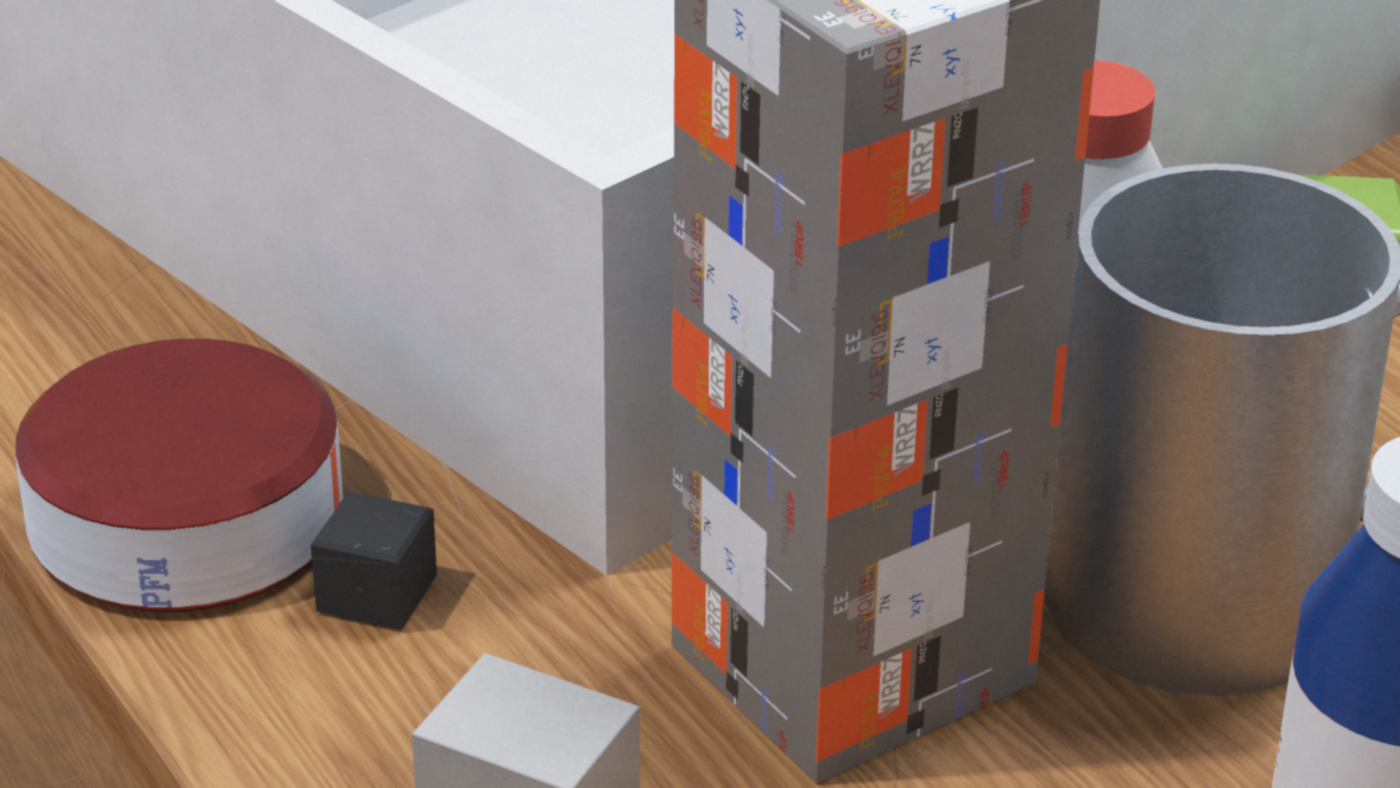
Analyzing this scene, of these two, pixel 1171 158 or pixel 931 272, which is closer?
pixel 931 272

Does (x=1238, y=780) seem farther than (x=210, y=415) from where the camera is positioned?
No

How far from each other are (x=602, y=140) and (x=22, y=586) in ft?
0.87

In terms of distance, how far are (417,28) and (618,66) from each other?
7.5 centimetres

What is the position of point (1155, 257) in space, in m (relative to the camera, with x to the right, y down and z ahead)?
(0.117, -0.035, 0.775)

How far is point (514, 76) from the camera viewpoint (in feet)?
3.35

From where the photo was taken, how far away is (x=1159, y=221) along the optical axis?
30.28 inches

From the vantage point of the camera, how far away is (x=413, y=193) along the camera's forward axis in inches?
31.51

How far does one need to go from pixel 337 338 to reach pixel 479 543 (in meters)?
0.09

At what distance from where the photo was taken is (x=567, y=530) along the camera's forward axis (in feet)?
2.65

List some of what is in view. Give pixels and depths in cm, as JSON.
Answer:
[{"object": "block", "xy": [374, 560], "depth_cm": 77.1}]

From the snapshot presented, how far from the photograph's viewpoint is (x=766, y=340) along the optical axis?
0.69m

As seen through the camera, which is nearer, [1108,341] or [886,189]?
[886,189]

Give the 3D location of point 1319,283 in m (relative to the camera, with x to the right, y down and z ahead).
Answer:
(0.158, -0.028, 0.769)

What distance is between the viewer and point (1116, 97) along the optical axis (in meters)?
0.79

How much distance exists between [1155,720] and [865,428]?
0.431 feet

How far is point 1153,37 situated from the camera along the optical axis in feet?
2.87

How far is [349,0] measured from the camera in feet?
3.43
